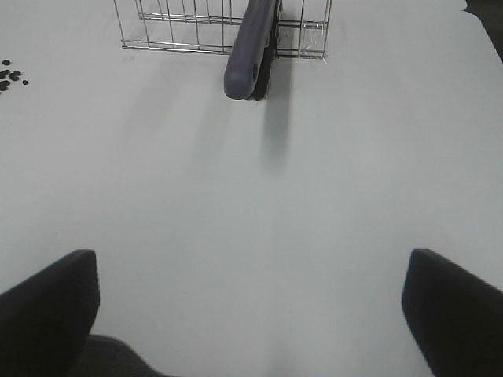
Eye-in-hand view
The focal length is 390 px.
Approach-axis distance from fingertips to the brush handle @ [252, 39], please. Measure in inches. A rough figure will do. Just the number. 11
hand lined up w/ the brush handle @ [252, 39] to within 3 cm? Nope
